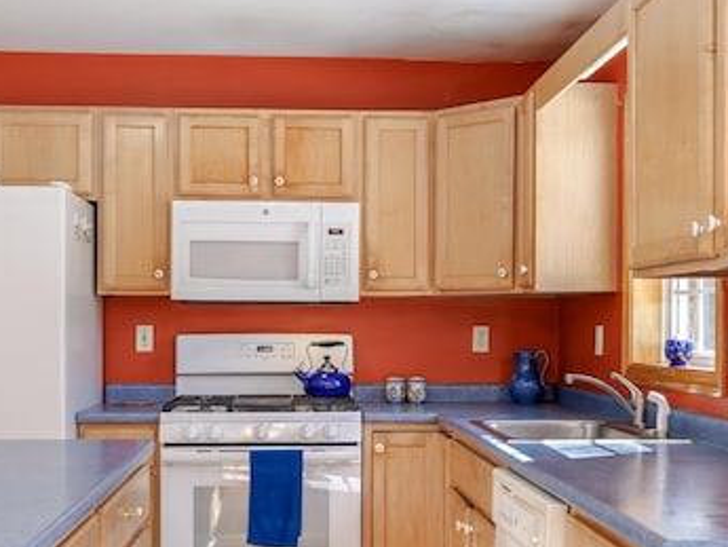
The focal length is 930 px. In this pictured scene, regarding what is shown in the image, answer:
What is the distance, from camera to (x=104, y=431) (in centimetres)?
344

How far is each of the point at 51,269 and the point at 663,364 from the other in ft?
7.05

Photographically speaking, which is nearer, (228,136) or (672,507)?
(672,507)

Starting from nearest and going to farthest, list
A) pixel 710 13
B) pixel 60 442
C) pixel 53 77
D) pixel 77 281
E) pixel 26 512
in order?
pixel 26 512 → pixel 710 13 → pixel 60 442 → pixel 77 281 → pixel 53 77

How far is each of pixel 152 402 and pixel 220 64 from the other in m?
1.50

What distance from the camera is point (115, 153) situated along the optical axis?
375 cm

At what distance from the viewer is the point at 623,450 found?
2.41m

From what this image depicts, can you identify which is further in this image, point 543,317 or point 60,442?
point 543,317

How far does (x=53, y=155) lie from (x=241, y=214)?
789mm

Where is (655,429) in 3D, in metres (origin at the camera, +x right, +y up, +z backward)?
(0.92, -0.49, -2.89)

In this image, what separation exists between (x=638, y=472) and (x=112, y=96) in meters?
2.92

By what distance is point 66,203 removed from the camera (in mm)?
3326

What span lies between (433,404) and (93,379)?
56.6 inches

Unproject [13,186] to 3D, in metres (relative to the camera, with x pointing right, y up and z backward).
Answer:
(-1.28, 0.31, -3.41)

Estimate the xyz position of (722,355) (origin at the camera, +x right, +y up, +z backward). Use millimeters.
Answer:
(1003, -231, -2588)

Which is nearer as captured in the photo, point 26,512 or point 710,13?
point 26,512

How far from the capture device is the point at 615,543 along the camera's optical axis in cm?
166

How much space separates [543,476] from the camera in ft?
6.73

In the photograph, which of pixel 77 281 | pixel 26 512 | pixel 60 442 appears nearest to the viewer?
pixel 26 512

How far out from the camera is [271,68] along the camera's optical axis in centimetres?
414

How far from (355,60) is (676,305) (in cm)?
180

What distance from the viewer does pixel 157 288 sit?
3.77 metres

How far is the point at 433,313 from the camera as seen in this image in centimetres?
416
